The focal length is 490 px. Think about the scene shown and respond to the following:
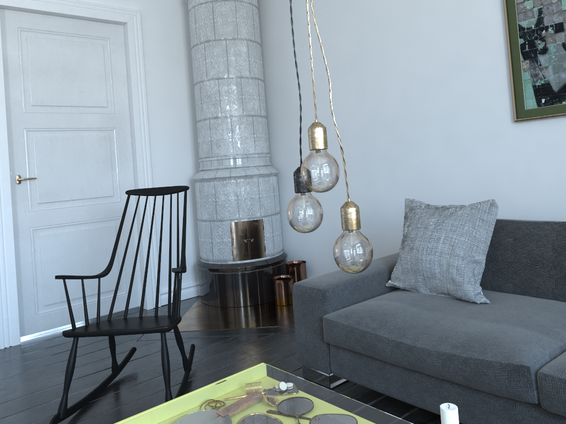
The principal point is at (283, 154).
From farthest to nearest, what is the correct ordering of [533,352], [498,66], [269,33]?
[269,33] → [498,66] → [533,352]

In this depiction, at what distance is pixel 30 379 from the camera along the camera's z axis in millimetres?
2707

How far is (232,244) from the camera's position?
3843 millimetres

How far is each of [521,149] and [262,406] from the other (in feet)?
30.0

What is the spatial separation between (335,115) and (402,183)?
2.55ft

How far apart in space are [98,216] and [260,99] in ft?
5.24

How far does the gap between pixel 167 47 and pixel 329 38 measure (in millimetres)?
1455

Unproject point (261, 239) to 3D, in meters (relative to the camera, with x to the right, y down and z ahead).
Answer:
(-0.17, 0.69, 3.90)

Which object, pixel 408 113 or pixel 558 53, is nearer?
pixel 558 53

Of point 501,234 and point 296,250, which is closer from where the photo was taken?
point 501,234

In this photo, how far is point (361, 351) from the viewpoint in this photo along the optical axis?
6.85 ft

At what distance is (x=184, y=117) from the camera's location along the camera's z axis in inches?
170

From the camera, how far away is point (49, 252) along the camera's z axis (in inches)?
140

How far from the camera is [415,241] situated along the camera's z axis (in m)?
2.45

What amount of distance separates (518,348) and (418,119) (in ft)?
5.78

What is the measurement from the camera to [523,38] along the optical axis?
2665 mm

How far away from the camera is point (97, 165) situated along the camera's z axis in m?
3.83

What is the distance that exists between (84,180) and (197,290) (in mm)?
1351

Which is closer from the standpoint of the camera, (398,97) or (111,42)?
(398,97)

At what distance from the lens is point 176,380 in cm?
254

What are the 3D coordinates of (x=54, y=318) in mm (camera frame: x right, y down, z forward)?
(-1667, 1200, 3551)

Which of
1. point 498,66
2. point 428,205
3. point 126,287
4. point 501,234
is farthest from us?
point 126,287

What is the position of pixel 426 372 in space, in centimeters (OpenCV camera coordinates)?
(55, 83, 185)
